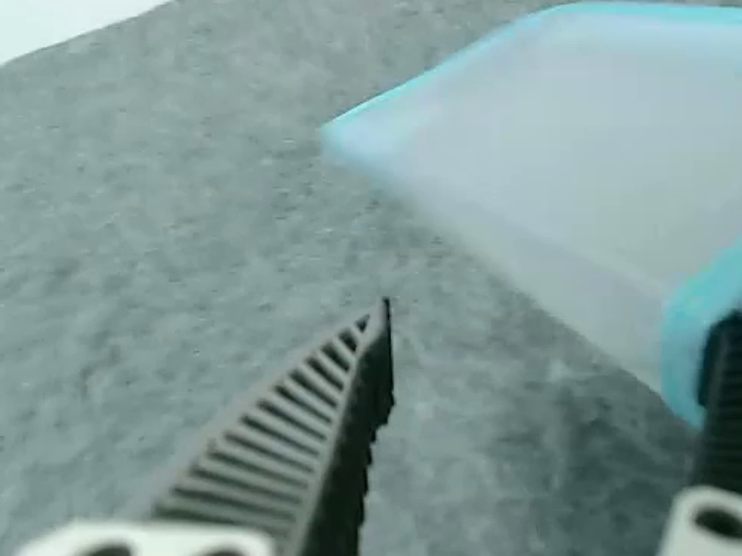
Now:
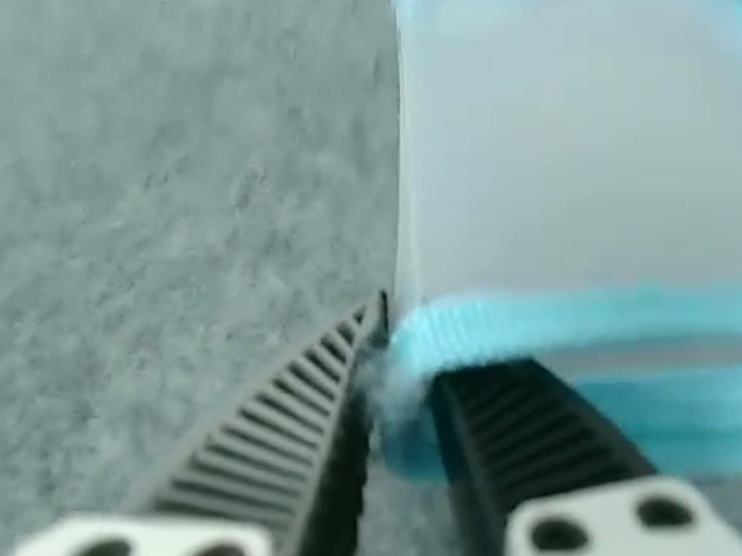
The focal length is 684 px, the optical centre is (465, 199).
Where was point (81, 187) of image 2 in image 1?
[212, 259]
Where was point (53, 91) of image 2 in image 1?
[180, 175]
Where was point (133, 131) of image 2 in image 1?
[250, 205]
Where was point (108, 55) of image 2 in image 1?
[222, 138]
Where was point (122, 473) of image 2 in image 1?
hidden
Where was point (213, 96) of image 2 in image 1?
[315, 167]
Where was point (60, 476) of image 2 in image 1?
hidden
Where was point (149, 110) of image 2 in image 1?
[262, 185]
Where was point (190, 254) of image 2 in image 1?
[309, 314]
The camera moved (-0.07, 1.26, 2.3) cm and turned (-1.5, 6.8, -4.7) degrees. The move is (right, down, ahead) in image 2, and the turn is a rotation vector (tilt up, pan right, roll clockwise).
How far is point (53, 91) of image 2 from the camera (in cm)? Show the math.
Same point in image 1: (180, 175)
Lens distortion: small
Without the rotation = (180, 175) rotated by (1.5, -6.8, 4.7) degrees = (83, 127)
Shift in y = 127 − 91 = 36 px
Pixels from centre = 127 − 199 = -72 px
Depth = (focal length × move down − pixels from centre × move ahead) ÷ shift = (684 × 1.26 − (-72) × 2.3) ÷ 36 = (861.84 − (-165.6)) ÷ 36 = 1027.44 ÷ 36 = 28.5 cm
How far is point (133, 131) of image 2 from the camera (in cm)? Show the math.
Same point in image 1: (250, 205)
Lens distortion: small
Without the rotation = (250, 205) rotated by (1.5, -6.8, 4.7) degrees = (158, 165)
Shift in y = 165 − 131 = 34 px
Pixels from centre = 165 − 199 = -34 px
Depth = (focal length × move down − pixels from centre × move ahead) ÷ shift = (684 × 1.26 − (-34) × 2.3) ÷ 34 = (861.84 − (-78.2)) ÷ 34 = 940.04 ÷ 34 = 27.6 cm
